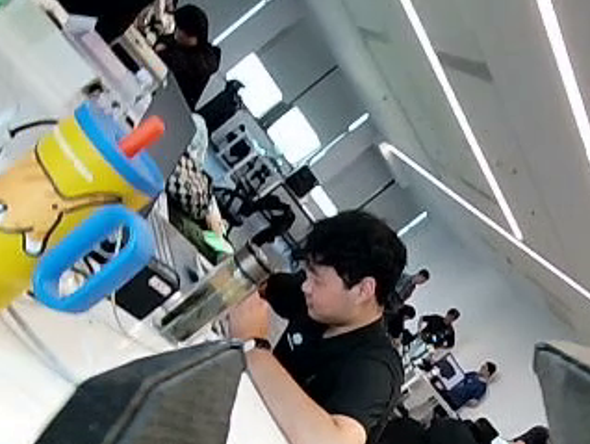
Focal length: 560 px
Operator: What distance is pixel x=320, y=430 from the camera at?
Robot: around 941 millimetres
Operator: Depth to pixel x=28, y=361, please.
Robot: around 552 millimetres
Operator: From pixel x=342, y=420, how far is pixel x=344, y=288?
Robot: around 287 millimetres
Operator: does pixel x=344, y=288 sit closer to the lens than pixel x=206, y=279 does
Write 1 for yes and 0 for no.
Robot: 0
